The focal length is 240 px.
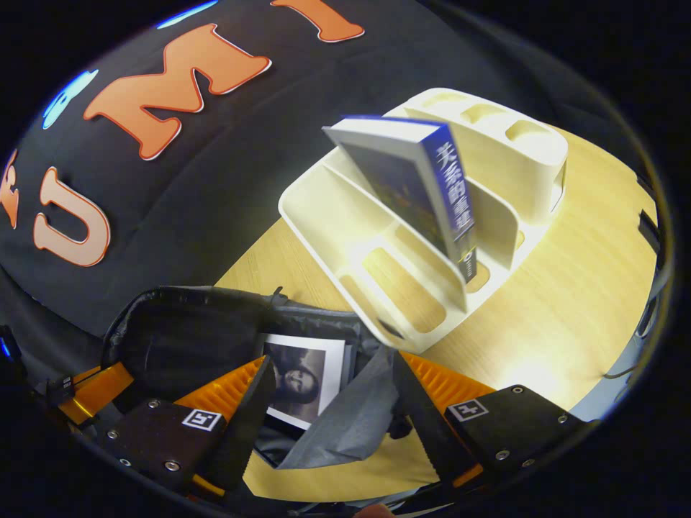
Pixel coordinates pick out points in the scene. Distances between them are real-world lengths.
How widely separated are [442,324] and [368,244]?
200mm

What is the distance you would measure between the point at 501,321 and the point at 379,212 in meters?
0.260

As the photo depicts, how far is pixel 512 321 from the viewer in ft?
0.734

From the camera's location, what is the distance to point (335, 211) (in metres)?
0.338

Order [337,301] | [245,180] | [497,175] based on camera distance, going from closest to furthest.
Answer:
1. [497,175]
2. [337,301]
3. [245,180]

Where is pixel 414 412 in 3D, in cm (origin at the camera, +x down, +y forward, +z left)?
(8.7, 8.8, -3.8)

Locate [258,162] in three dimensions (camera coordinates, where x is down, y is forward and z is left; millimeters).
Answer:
(-273, 493, 207)

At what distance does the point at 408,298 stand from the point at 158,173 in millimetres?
580

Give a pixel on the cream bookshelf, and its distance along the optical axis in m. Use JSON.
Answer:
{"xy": [349, 213], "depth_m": 0.351}

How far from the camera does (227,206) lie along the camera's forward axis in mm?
536

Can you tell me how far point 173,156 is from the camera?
34.8 cm

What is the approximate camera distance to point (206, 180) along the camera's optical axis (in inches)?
17.88

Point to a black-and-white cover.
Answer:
[301, 377]

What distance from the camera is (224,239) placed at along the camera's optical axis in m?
0.595

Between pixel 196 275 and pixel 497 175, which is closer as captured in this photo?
pixel 497 175

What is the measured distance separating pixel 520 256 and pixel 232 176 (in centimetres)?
61.1

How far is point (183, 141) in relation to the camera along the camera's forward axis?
338mm

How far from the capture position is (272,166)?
521 mm

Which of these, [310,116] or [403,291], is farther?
[310,116]

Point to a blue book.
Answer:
[422, 191]
